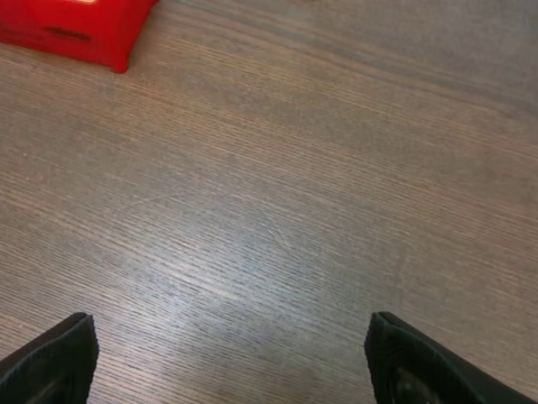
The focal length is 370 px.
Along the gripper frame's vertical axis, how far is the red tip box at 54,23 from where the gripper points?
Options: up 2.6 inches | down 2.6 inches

up 2.6 inches

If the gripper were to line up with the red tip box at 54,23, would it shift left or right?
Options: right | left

left

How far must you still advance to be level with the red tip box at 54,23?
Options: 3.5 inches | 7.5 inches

7.5 inches

